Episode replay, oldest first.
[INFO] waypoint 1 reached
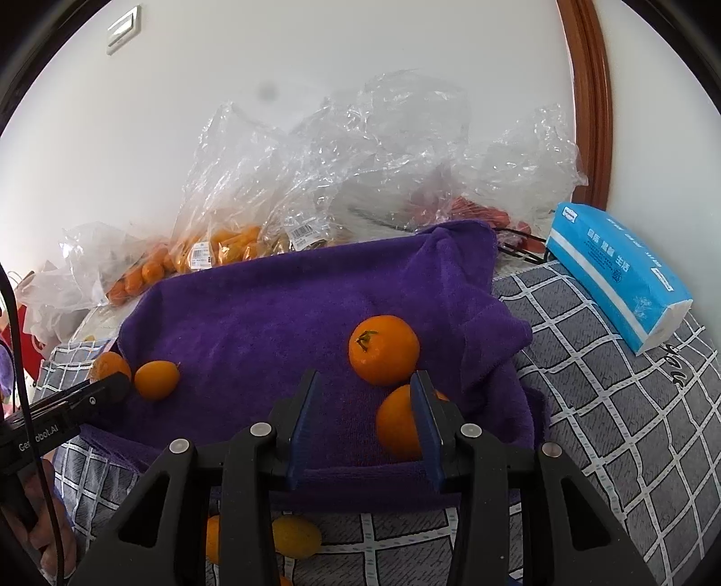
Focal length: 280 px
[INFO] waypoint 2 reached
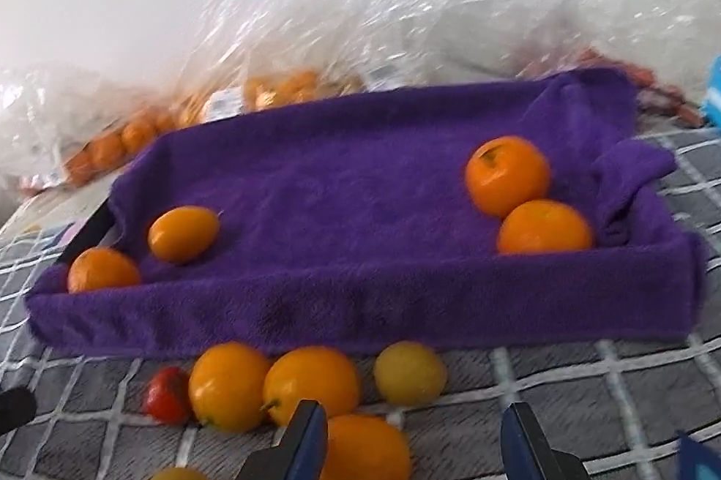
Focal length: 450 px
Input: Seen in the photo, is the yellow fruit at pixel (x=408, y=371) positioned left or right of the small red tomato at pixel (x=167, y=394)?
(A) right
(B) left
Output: (A)
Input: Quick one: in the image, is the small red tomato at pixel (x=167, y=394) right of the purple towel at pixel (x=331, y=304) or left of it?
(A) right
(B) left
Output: (B)
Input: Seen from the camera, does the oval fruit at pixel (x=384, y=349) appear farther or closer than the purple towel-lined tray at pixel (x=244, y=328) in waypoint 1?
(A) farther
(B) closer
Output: (B)
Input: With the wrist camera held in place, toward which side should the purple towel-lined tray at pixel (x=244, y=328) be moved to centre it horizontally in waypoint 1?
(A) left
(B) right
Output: (B)
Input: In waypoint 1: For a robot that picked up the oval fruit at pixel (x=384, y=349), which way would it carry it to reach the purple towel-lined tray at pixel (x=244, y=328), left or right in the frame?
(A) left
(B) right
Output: (A)
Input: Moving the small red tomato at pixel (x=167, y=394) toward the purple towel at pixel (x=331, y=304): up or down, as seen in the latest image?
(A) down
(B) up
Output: (B)
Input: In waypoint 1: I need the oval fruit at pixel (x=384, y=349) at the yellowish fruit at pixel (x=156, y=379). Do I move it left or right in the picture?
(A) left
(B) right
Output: (A)
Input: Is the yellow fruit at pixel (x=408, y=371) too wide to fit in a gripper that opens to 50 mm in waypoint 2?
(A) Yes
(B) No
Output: (B)
